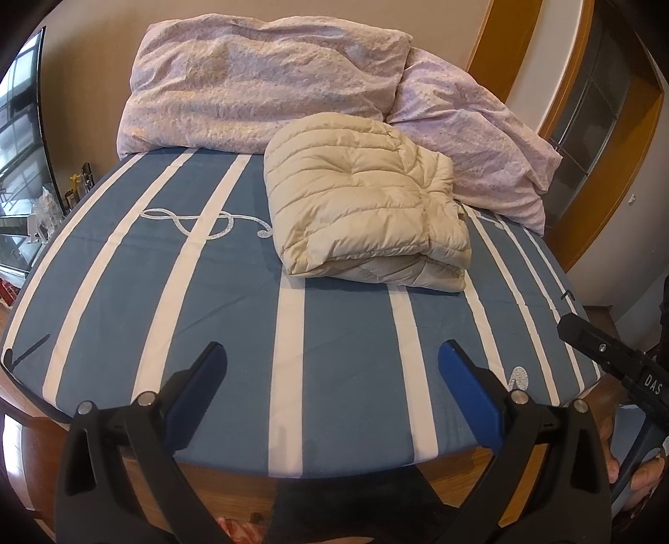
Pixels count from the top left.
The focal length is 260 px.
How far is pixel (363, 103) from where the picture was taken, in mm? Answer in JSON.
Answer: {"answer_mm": 459}
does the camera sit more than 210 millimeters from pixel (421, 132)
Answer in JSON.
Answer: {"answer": true}
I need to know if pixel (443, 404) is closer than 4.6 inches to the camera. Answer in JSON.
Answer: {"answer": false}
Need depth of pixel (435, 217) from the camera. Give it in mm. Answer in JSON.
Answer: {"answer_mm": 305}
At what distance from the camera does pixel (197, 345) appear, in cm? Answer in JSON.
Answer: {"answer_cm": 22.1}
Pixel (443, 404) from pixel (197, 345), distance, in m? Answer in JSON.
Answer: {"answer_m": 0.261}
